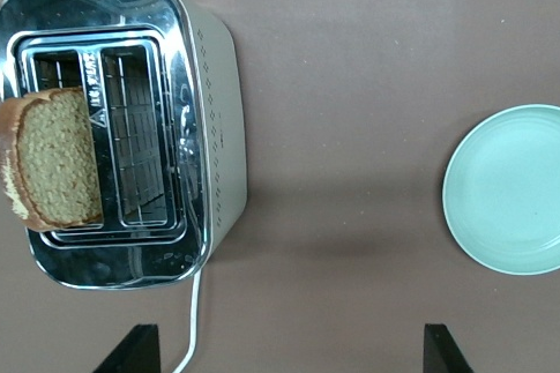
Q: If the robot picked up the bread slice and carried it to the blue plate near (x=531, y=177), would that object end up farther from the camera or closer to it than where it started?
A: Farther.
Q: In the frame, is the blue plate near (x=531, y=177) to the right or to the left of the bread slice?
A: Right.
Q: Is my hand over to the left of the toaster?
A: No.
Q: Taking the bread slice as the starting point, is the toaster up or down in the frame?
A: Up.
